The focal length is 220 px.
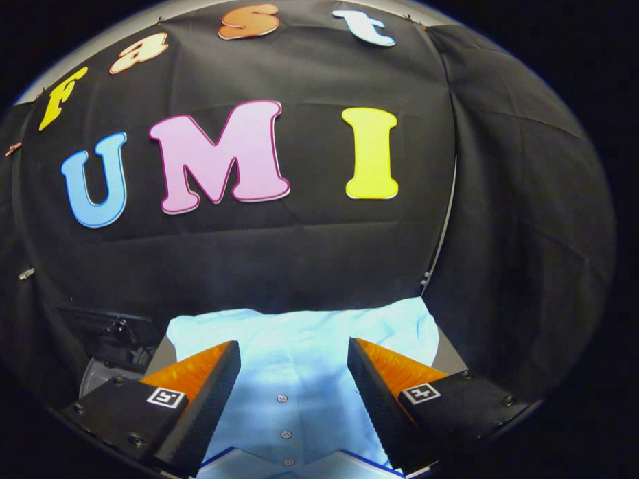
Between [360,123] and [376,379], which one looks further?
[360,123]

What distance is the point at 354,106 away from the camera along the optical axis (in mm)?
484

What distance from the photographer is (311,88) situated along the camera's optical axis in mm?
448

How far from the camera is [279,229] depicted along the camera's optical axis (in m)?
0.578

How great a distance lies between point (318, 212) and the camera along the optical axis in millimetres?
579

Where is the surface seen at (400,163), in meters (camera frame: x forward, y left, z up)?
(0.567, -0.229, 0.241)

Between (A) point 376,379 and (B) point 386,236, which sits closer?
(A) point 376,379

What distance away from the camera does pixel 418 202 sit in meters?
0.625

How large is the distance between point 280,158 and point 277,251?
27.9 centimetres

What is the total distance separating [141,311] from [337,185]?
2.673 ft

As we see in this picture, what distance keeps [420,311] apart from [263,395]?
0.228m

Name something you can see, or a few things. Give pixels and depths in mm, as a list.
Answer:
- light blue shirt (295, 342): 227 mm

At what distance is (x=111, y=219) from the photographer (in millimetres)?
453

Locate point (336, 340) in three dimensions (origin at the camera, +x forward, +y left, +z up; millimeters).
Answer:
(234, -22, -131)

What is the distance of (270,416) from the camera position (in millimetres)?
141

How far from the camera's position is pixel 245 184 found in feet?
1.705

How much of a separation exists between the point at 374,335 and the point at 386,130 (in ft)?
1.829

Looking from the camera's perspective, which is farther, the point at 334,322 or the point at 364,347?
the point at 334,322
